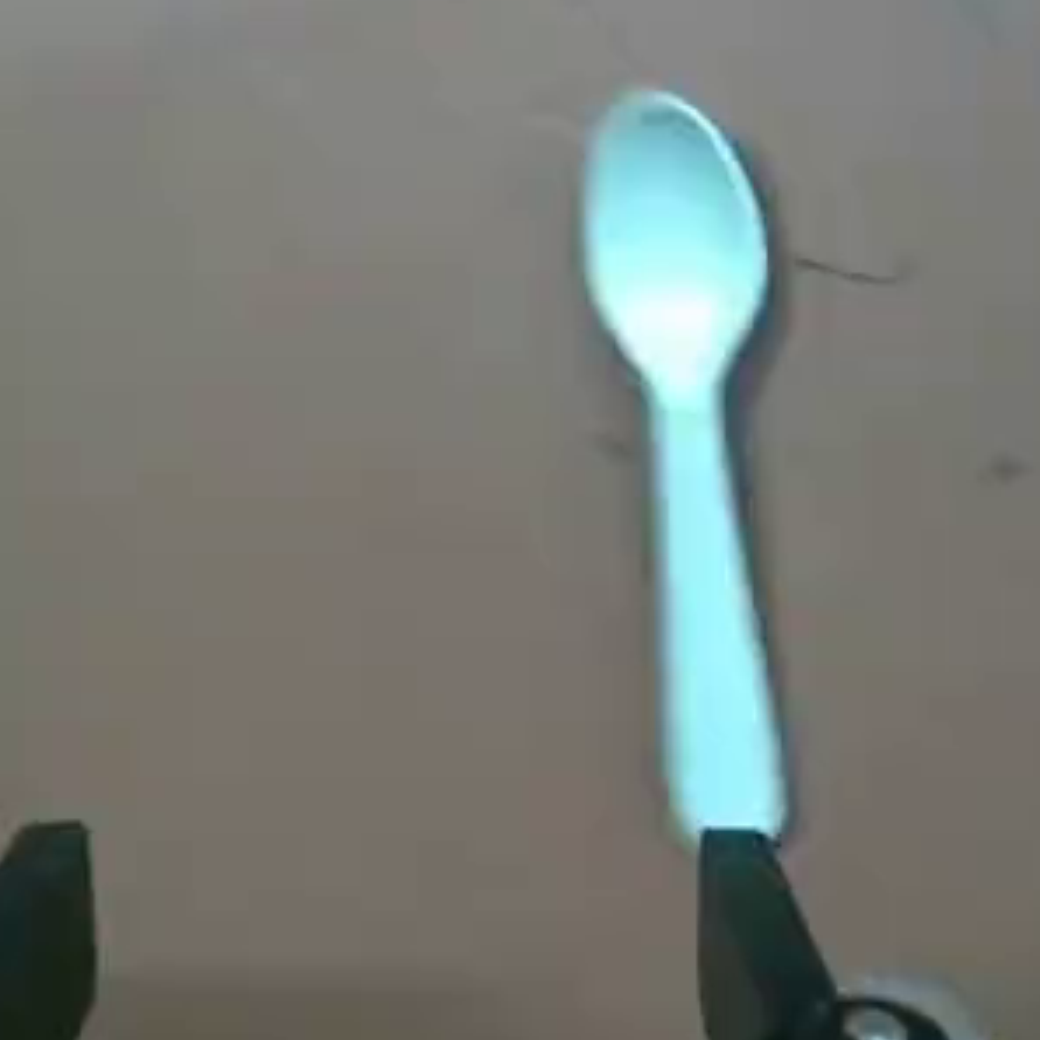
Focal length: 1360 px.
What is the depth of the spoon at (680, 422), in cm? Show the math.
Physical size ~ 15.6 cm
Endpoints: (671, 95), (693, 833)
Size in pixels = sqrt((693 - 671)**2 + (833 - 95)**2) = 738 px
Distance from the camera = focal length * physical size / size in pixels = 1360 * 15.6 / 738 = 28.7 cm
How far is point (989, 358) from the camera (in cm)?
24.8
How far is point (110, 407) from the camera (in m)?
0.330
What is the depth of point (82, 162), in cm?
31.5
